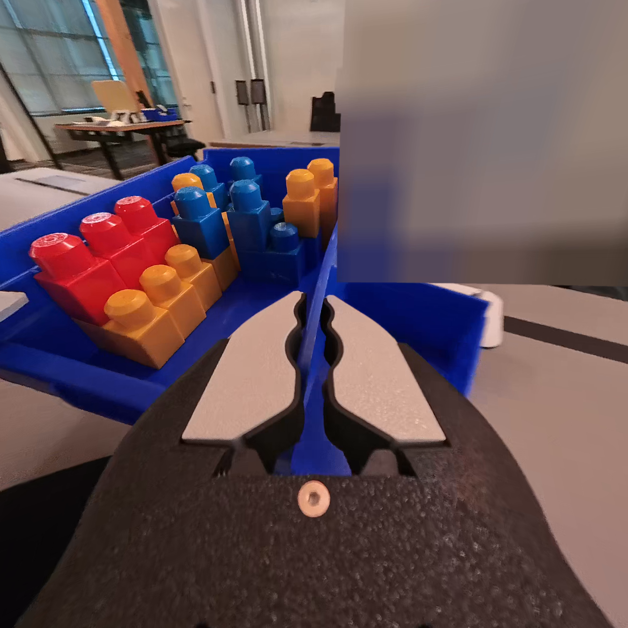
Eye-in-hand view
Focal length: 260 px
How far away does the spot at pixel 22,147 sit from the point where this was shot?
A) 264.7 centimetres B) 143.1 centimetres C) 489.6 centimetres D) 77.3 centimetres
C)
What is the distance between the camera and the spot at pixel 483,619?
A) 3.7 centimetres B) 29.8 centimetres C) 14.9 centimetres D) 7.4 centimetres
A)
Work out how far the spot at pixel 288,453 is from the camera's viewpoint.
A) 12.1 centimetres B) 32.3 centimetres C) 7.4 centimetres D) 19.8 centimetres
A)
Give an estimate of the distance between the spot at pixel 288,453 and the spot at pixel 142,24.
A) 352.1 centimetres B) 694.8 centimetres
B)
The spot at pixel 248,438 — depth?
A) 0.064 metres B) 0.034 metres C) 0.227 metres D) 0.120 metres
A)
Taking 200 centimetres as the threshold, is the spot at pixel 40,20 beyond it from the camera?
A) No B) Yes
B)
